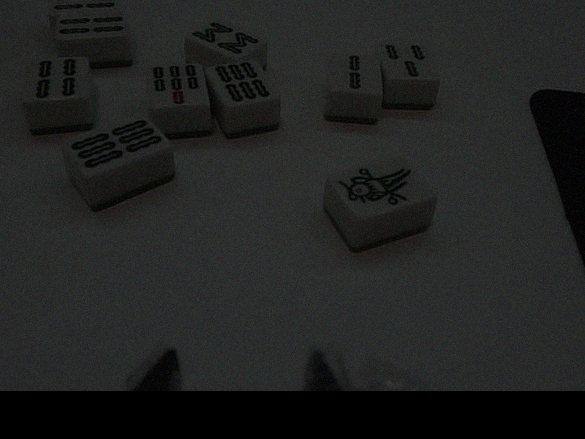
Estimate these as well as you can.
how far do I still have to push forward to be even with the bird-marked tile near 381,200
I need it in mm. Around 153 millimetres
